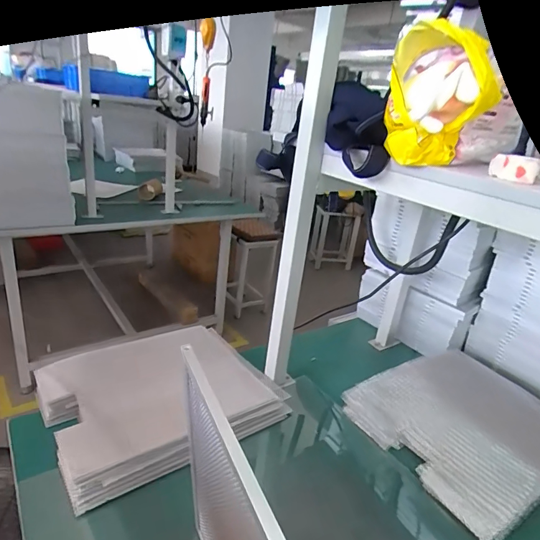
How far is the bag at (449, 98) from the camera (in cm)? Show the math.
Edge pixels: (442, 16), (442, 166)
Actual size ≈ 17.0 cm
Size in pixels = 166 - 16 = 150 px
Focal length ≈ 400 px
Depth = focal length * actual size / size in pixels = 400 * 17.0 / 150 = 45.3 cm
